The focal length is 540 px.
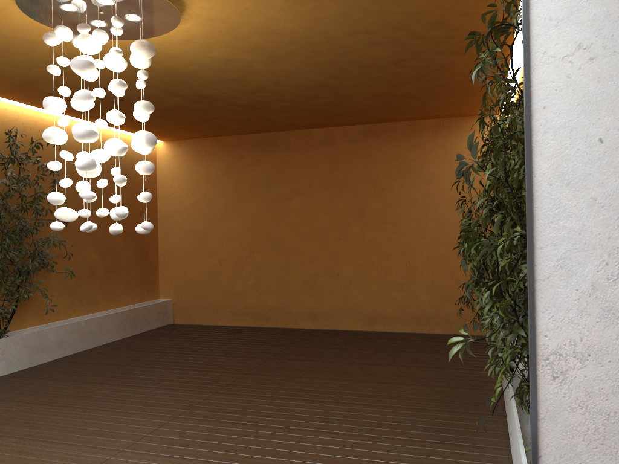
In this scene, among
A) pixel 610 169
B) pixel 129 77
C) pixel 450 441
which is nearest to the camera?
pixel 610 169

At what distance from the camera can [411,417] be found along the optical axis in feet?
13.6

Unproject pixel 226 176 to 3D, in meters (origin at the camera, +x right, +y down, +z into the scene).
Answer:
(-1.30, -0.87, 8.47)

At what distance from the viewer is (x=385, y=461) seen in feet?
11.1

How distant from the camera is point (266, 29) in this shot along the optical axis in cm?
406

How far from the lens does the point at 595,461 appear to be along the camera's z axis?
69.7 inches

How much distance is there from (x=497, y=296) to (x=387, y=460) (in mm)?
1632

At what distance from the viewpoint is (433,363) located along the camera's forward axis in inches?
228

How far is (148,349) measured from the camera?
6795mm

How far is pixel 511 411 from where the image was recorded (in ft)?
11.2

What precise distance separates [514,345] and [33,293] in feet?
19.1

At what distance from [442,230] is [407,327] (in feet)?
4.80

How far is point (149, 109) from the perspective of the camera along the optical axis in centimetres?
348

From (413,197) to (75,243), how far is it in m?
4.63

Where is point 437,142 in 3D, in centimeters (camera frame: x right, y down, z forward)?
(178, -124, 748)

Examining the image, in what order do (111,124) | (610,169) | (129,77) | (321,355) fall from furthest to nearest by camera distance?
(111,124) > (321,355) > (129,77) > (610,169)

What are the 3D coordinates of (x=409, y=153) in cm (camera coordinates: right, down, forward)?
(142, -111, 760)

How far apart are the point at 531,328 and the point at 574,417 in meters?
0.32

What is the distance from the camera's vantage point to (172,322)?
878 centimetres

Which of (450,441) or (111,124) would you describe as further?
(111,124)

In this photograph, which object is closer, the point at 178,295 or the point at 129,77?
the point at 129,77

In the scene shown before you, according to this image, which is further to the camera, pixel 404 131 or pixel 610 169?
pixel 404 131

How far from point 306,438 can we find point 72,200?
15.9ft
